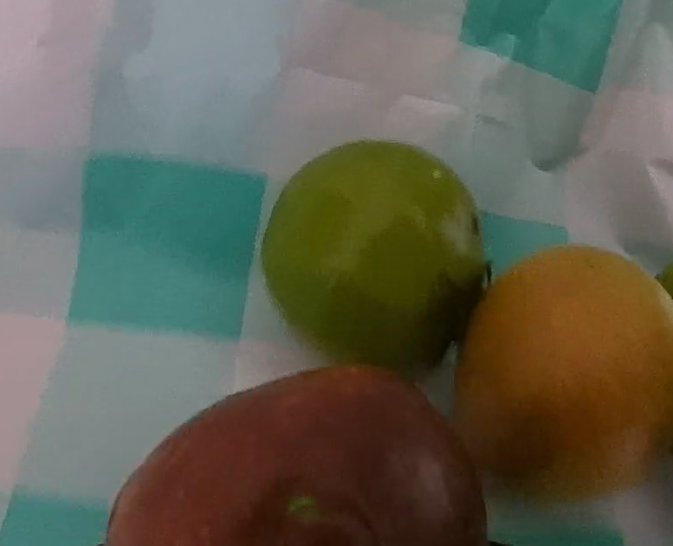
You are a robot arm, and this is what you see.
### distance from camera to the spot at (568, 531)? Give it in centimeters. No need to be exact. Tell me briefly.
The camera is separated from the spot at (568, 531) by 13 cm.

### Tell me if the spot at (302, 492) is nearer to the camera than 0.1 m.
Yes

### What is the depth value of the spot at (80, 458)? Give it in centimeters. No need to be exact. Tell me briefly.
The spot at (80, 458) appears at a camera distance of 14 cm.

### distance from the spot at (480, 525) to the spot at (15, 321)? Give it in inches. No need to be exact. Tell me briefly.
The distance of the spot at (480, 525) from the spot at (15, 321) is about 6 in.

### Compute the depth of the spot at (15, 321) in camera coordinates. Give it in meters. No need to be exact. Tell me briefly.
From where the picture was taken, the spot at (15, 321) is about 0.16 m away.

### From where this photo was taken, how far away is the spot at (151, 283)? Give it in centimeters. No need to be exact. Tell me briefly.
The camera sees the spot at (151, 283) at a depth of 17 cm.

